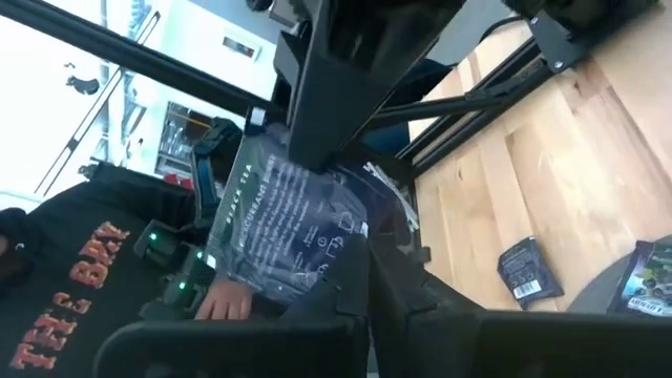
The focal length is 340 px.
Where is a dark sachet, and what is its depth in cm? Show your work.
Position in the image: (523, 268)
Edges: (512, 246), (540, 299)
Apparent size = sqrt((540 - 512)**2 + (299 - 246)**2) = 60 px
Physical size ~ 6.8 cm
Depth = focal length * physical size / apparent size = 340 * 6.8 / 60 = 38.5 cm
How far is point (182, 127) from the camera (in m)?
4.320
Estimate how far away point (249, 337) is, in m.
0.034
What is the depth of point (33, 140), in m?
3.072
